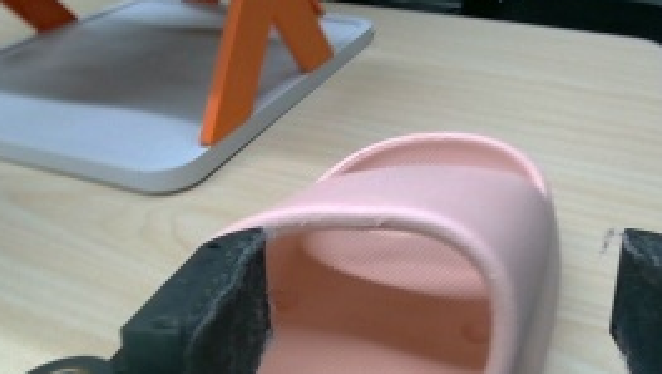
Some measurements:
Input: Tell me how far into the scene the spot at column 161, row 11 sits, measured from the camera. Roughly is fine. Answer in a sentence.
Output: Its depth is about 20in.
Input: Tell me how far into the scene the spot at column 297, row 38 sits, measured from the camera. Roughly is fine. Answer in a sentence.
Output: Its depth is about 13in.
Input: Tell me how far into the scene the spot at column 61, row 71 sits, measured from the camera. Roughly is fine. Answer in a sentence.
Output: Its depth is about 15in.
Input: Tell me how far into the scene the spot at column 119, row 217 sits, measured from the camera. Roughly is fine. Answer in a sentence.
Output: Its depth is about 10in.
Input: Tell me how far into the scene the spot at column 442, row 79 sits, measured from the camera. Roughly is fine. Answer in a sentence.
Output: Its depth is about 15in.
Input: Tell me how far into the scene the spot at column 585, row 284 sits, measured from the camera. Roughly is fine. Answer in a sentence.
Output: Its depth is about 8in.
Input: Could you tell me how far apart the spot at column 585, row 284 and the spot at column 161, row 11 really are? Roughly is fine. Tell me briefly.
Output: 17in
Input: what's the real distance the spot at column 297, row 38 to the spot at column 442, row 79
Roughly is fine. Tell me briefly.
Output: 4in or so.
